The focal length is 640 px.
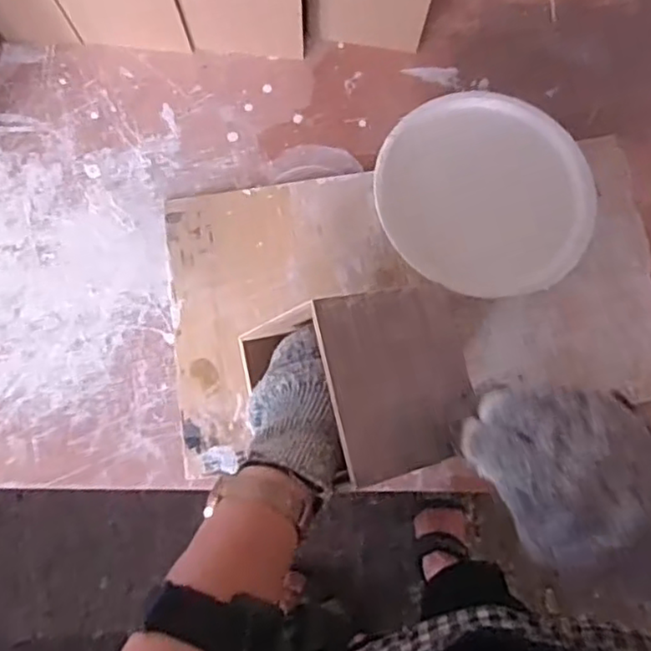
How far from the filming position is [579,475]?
1.130ft

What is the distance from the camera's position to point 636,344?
539 mm

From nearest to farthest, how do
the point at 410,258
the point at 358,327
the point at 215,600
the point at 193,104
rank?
the point at 215,600 → the point at 358,327 → the point at 410,258 → the point at 193,104

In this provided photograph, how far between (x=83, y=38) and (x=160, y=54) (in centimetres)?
7.2

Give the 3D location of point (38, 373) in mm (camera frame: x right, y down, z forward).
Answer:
(-232, 34, 531)

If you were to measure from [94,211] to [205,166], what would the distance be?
0.105 meters

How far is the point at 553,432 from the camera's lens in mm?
355

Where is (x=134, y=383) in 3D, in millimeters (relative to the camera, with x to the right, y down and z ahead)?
(-154, 42, 533)

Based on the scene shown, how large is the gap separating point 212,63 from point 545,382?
41.5 cm

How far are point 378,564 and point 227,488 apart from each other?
86.6 cm

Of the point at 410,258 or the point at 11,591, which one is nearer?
the point at 410,258

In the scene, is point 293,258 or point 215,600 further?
point 293,258

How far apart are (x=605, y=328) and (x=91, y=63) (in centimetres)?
52.2

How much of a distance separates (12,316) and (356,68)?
0.377m

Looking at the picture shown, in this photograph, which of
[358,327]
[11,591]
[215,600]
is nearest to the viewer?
[215,600]

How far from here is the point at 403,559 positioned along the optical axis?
3.906 ft

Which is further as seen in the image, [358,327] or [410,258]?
[410,258]

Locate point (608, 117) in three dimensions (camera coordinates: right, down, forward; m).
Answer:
(0.265, -0.196, 0.571)

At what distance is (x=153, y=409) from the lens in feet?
1.739

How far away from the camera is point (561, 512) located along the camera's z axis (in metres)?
0.348

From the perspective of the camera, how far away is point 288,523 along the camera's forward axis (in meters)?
0.370

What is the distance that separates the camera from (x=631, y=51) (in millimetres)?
589

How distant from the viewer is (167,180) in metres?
0.555
